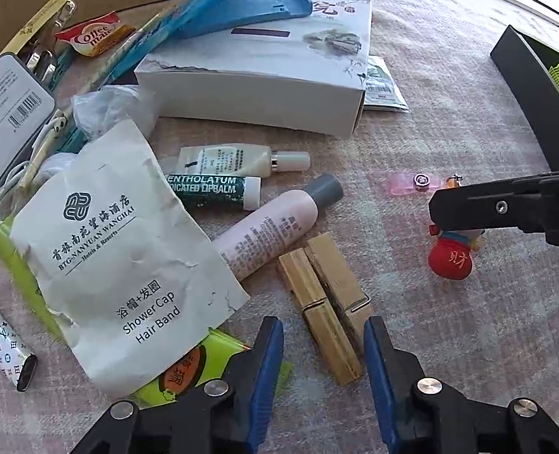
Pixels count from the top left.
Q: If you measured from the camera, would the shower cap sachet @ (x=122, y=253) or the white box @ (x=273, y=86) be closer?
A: Should be the shower cap sachet.
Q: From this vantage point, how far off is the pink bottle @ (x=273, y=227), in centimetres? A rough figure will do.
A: Close to 13 cm.
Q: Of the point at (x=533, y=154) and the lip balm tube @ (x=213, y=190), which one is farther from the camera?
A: It's the point at (x=533, y=154).
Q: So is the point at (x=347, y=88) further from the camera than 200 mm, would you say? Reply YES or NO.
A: NO
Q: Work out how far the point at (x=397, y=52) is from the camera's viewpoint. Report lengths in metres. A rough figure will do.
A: About 0.22 m from the camera.
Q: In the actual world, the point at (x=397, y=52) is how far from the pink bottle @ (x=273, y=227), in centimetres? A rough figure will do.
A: Straight line: 20 cm.
